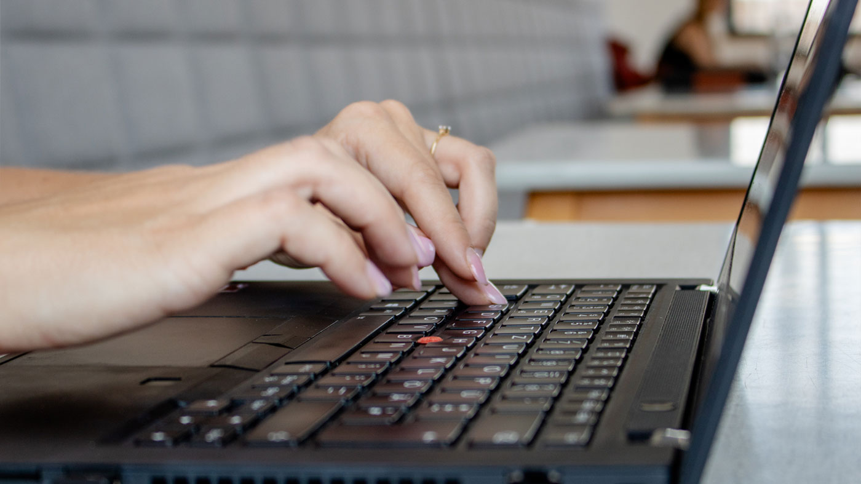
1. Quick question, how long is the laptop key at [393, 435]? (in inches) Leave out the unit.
1.4
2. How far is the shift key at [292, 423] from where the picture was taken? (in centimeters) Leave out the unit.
36.0
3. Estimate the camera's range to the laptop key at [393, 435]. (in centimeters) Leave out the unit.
35.0
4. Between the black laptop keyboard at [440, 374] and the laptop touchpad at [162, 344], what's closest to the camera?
black laptop keyboard
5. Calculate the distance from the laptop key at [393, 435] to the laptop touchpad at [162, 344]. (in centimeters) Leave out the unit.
13.4
